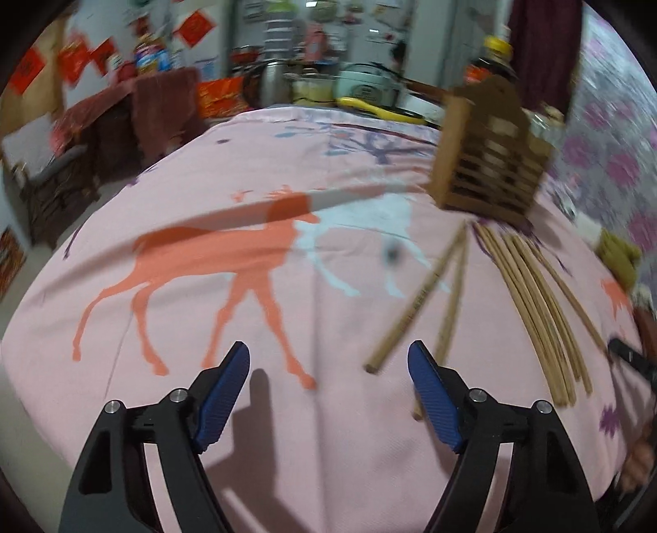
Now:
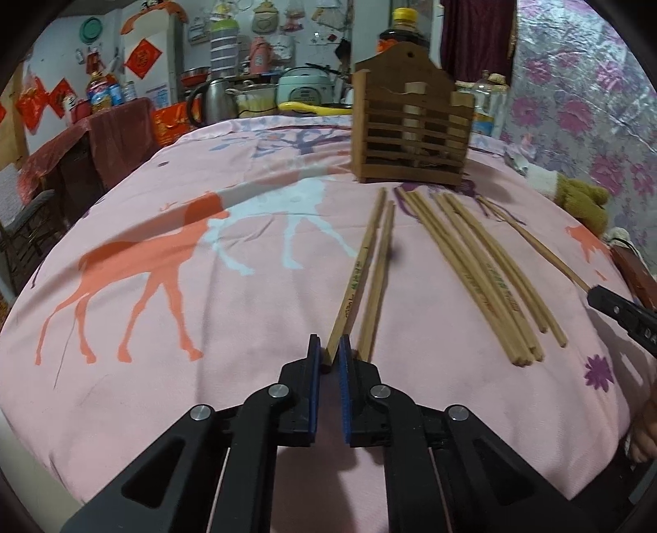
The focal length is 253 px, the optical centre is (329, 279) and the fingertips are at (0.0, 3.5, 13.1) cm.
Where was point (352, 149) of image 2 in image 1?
[432, 170]
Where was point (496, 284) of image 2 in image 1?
[551, 334]
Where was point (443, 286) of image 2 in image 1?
[514, 331]
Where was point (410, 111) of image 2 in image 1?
[496, 149]
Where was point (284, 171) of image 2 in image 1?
[369, 181]
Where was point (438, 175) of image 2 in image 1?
[507, 214]
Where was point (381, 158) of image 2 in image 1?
[465, 189]
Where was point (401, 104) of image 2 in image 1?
[489, 140]
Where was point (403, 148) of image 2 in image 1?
[483, 183]
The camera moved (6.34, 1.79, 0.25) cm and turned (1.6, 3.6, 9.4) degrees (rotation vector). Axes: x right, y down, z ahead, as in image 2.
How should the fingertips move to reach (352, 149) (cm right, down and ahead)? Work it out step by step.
Same point in image 1: (432, 170)
Lens distortion: too large to triangulate
Depth ≈ 29.8 cm
Right of the camera ≈ 3.0 cm
Down from the camera ≈ -17.0 cm
Offset = (right, down, depth) - fingertips = (3.0, -17.0, 29.8) - (0.0, 3.5, 13.1) = (3.0, -20.5, 16.7) cm
Between the fingers? no
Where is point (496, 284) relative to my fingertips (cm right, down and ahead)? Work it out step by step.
Same point in image 1: (551, 334)
Lens distortion: too large to triangulate
Depth ≈ 16.6 cm
Right of the camera ≈ 13.0 cm
Down from the camera ≈ 0.4 cm
Offset = (right, down, depth) - fingertips = (13.0, 0.4, 16.6) - (0.0, 3.5, 13.1) = (13.0, -3.1, 3.5) cm
Between the fingers? no
